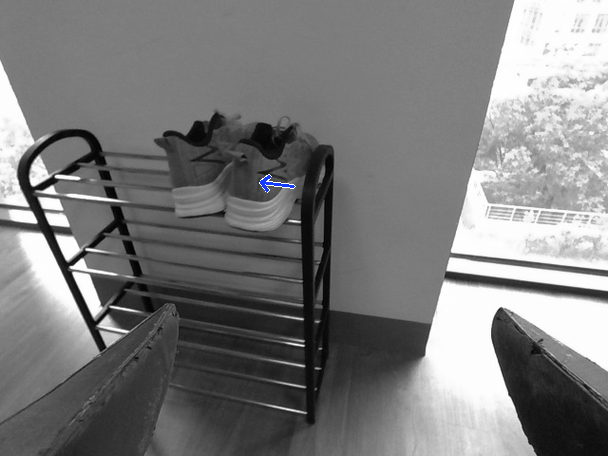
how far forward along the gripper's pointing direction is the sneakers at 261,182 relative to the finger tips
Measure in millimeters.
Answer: Around 340 mm forward.
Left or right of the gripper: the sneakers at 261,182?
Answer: Left, as far as I can tell.
